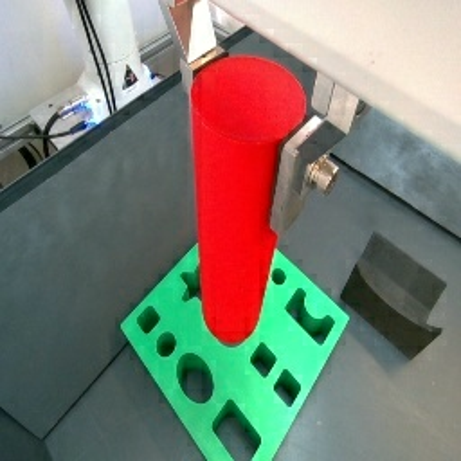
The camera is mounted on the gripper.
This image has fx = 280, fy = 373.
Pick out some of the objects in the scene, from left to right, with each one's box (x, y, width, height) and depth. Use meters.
- green shape sorter board: [122, 247, 226, 214]; 0.344 m
- black curved block: [340, 234, 107, 124]; 0.460 m

